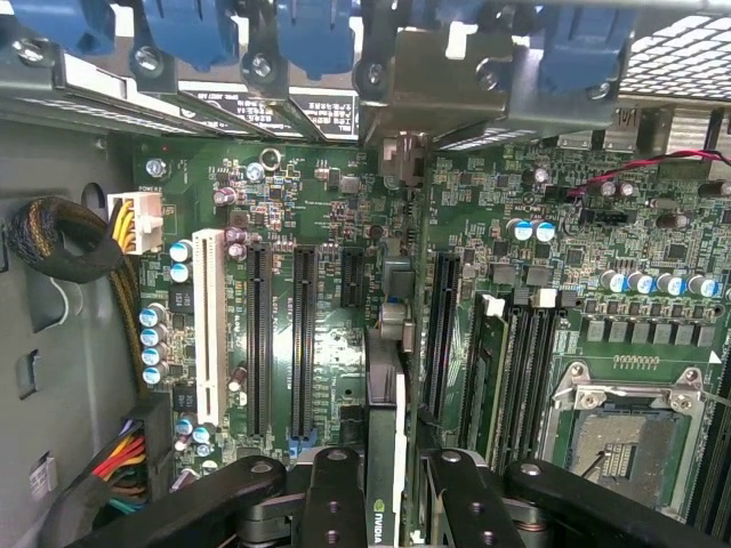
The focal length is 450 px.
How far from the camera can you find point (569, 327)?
206mm

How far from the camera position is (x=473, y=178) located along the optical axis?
191 millimetres

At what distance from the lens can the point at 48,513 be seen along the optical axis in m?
0.156

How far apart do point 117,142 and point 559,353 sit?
215 millimetres

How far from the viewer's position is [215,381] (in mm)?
195

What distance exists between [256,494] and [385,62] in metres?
0.085

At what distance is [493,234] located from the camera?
7.71 inches

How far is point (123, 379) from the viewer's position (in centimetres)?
20.2

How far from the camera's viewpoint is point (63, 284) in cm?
15.2

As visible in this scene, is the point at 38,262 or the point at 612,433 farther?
the point at 612,433

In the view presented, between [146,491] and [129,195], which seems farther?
[146,491]

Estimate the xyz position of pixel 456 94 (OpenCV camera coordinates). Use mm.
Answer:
(16, -33, 80)

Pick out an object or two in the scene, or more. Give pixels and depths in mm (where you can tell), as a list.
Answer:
- gpu (387, 388)
- motherboard (332, 195): 191 mm

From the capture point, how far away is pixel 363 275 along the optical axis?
0.198 meters

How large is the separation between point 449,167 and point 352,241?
5.2cm

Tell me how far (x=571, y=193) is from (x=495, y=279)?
0.153 ft

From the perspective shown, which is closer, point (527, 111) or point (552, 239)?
point (527, 111)

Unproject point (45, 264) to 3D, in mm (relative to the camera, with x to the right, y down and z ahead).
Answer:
(-95, -4, 133)
